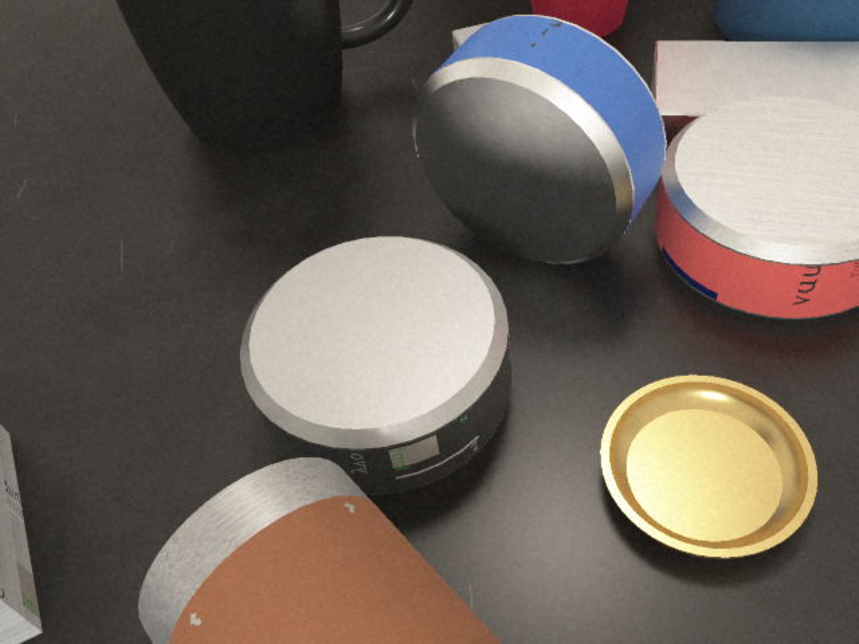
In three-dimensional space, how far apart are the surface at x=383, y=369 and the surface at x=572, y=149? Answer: approx. 0.091 metres
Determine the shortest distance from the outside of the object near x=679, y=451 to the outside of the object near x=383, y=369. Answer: approx. 0.032 metres
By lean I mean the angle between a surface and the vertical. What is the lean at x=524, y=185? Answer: approx. 0°
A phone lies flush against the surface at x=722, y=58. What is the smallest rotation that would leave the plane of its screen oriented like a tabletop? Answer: approx. 0°
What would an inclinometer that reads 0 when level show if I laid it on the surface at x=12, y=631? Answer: approx. 90°
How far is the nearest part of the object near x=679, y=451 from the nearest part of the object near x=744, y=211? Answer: approx. 0.034 metres
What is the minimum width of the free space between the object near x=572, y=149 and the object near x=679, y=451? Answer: approx. 0.051 metres
